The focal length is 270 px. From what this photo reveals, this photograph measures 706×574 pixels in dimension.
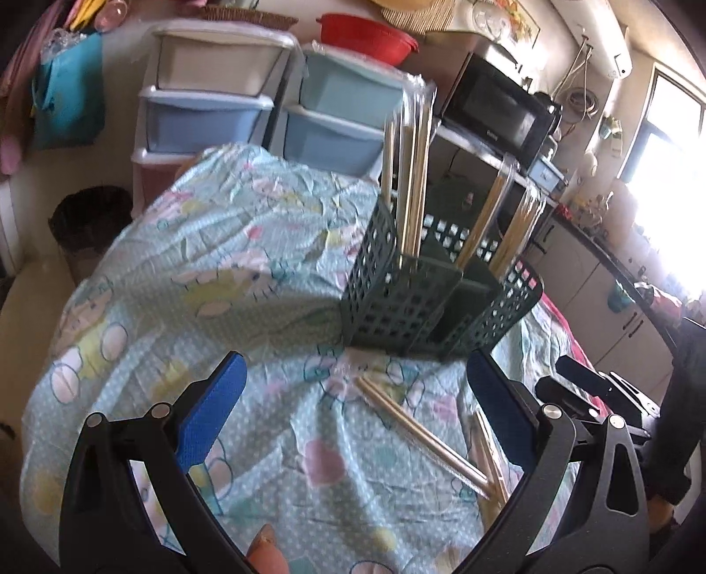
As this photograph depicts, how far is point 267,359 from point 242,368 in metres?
0.098

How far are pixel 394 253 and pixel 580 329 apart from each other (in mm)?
1668

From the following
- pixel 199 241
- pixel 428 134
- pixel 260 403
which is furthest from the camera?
pixel 199 241

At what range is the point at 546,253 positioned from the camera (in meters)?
1.361

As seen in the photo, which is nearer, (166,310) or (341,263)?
(166,310)

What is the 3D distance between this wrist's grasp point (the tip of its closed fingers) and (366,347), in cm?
11.4

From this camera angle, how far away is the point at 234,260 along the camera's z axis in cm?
26.5

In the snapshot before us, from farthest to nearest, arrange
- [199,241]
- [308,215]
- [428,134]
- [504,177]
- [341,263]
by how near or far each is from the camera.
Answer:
[308,215]
[341,263]
[199,241]
[504,177]
[428,134]

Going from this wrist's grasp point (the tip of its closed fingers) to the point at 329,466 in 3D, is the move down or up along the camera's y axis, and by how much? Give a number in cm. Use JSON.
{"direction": "down", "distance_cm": 8.9}

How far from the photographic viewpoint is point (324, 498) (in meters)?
0.132

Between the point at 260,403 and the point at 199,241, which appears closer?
the point at 260,403

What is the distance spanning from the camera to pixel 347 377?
0.212 meters

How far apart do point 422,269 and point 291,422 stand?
14.3 centimetres

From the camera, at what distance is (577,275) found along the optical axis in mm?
1184

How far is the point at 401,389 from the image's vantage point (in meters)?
0.221

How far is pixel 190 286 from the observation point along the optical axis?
0.216m

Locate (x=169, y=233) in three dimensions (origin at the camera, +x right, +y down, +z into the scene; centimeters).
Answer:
(-21.0, -5.4, 25.8)

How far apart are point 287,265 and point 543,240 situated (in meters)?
1.677

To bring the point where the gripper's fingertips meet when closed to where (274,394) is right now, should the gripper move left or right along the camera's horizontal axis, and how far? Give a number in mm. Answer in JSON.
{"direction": "left", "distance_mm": 56}

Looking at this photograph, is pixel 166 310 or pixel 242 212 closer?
pixel 166 310

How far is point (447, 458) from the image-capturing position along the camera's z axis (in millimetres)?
177

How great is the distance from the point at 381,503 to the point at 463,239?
0.816 ft

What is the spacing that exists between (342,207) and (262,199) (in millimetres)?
141

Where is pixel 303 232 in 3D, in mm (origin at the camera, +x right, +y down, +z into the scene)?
(-65, -66, 358)

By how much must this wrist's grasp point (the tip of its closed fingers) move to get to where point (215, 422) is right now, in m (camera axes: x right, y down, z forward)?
(-0.047, 0.014, -0.054)

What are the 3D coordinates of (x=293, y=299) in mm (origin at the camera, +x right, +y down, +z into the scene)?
(-56, 17, 256)

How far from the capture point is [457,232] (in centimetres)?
25.6
